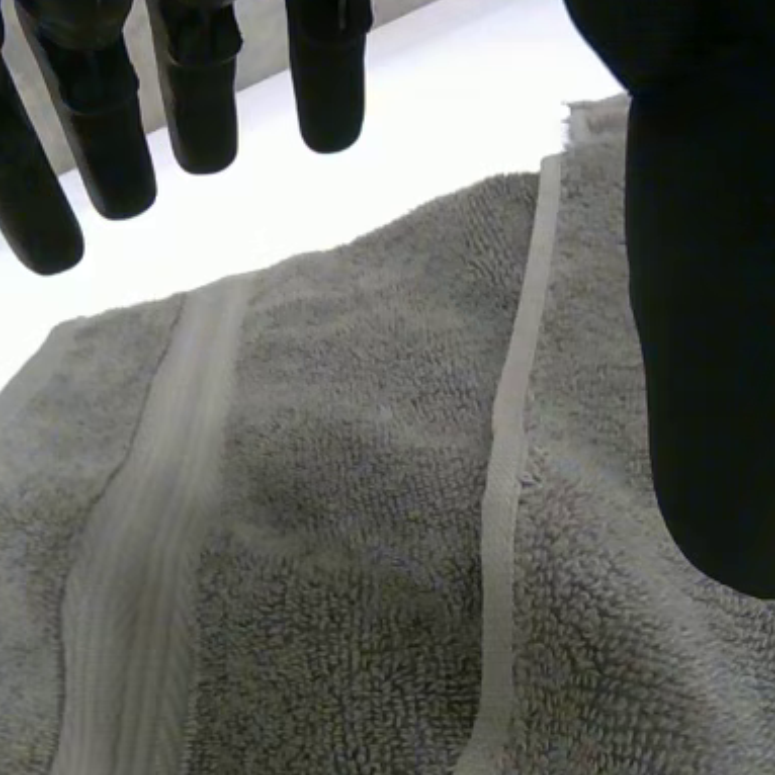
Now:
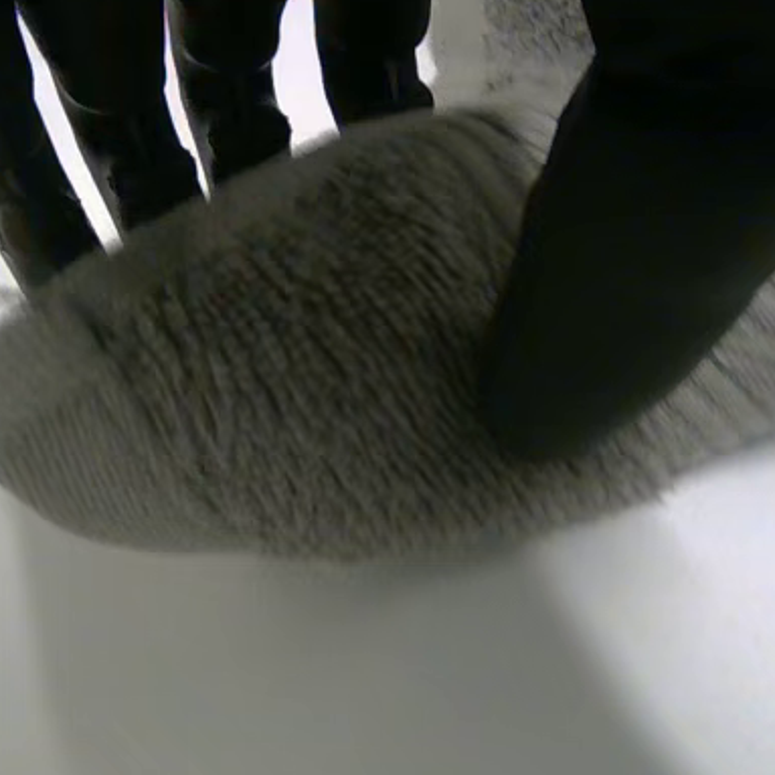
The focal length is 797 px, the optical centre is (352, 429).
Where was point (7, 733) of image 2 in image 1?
out of view
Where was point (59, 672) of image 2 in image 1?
out of view
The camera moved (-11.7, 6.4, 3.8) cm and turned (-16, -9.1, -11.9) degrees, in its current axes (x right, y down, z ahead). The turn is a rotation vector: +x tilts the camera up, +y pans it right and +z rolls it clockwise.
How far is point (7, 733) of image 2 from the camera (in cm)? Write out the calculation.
In image 1: out of view, so can't triangulate
Depth by eye ≈ 14.9 cm
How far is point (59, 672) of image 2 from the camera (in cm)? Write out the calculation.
In image 1: out of view, so can't triangulate
Depth by eye ≈ 15.4 cm
